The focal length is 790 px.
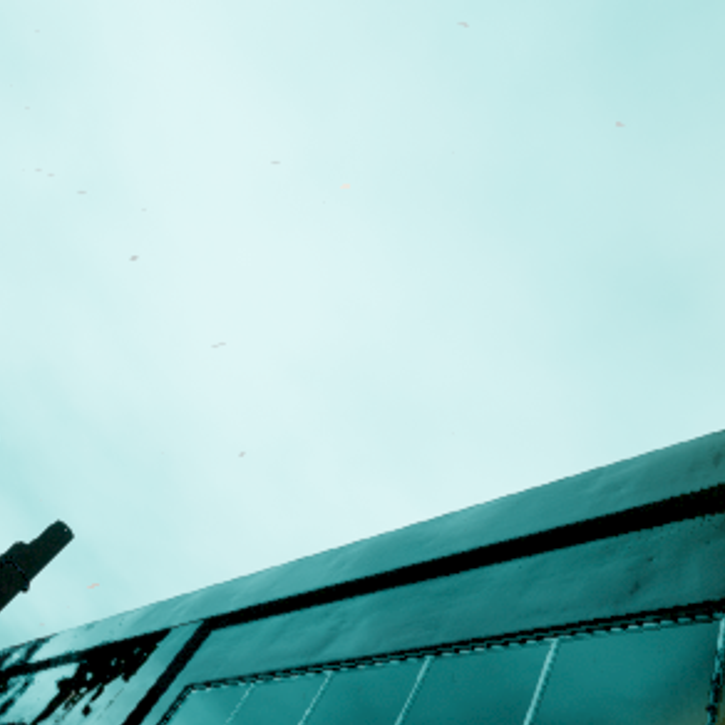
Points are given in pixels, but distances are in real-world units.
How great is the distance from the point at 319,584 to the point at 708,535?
5.16 meters

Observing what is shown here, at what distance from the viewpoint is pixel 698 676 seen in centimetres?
667

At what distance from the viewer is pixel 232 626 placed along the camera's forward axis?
12.4m

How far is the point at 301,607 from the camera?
11441 millimetres

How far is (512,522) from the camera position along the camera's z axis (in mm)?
9621

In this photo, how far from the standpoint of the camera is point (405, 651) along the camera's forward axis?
901 centimetres

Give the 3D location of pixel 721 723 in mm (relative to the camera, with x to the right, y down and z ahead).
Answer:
(2391, 2547, 6171)

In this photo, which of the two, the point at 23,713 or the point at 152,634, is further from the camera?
the point at 23,713

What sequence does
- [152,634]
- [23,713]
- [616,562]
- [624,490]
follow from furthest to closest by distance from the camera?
1. [23,713]
2. [152,634]
3. [624,490]
4. [616,562]

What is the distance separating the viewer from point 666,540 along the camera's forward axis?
8205 millimetres

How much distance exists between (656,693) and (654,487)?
2.37 meters

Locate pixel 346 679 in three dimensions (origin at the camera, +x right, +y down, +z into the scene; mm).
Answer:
(-283, 3732, 9391)

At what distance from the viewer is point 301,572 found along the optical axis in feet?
39.3

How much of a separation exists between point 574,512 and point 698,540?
4.44ft

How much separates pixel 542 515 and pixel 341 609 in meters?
3.08

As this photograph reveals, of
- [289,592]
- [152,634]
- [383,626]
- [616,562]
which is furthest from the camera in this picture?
[152,634]

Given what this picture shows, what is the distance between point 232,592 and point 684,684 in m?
7.90

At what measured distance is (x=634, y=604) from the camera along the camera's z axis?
761 cm

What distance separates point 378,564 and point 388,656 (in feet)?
5.35

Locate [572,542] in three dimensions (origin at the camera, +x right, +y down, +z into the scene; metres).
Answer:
(2.07, 1.93, 9.00)

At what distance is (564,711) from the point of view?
707 cm

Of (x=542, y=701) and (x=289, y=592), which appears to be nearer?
(x=542, y=701)

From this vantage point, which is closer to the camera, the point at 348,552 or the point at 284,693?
the point at 284,693
